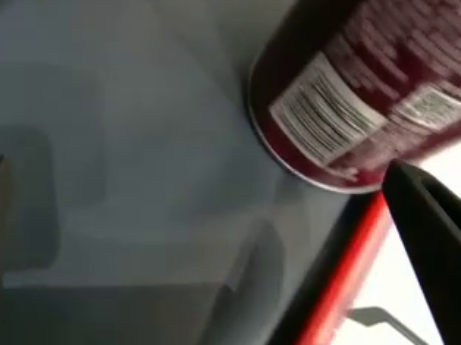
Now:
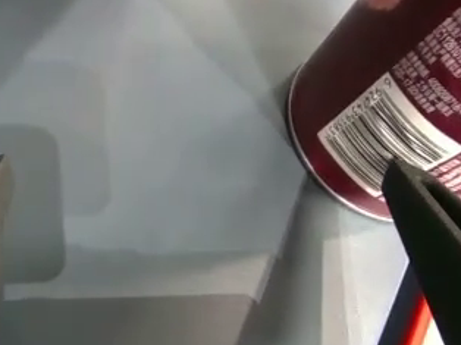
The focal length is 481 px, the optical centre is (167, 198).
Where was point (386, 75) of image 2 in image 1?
[321, 54]
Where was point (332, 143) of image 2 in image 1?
[282, 118]
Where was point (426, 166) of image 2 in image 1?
[359, 137]
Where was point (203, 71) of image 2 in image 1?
[171, 52]
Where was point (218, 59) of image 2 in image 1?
[185, 42]
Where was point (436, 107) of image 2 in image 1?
[361, 83]
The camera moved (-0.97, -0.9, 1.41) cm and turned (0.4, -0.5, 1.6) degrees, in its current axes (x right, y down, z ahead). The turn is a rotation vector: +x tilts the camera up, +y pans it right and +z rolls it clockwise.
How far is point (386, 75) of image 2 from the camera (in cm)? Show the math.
In image 1: (321, 54)
Lens distortion: small
Without the rotation = (321, 54) rotated by (-0.4, 0.5, -1.6) degrees = (321, 53)
Shift in x = 321 - 386 = -65 px
Pixels from centre = 321 - 167 = 154 px
Depth = (focal length · move right - pixels from centre · move ahead) / shift = (481 · (-0.97) - 154 · 1.41) / (-65) = (-466.57 - 217.14) / (-65) = -683.71 / (-65) = 10.5 cm
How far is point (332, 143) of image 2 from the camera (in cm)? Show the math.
In image 1: (282, 118)
Lens distortion: small
Without the rotation = (282, 118) rotated by (-0.4, 0.5, -1.6) degrees = (284, 118)
Shift in x = 284 - 332 = -48 px
Pixels from centre = 284 - 167 = 117 px
Depth = (focal length · move right - pixels from centre · move ahead) / shift = (481 · (-0.97) - 117 · 1.41) / (-48) = (-466.57 - 164.97) / (-48) = -631.54 / (-48) = 13.2 cm
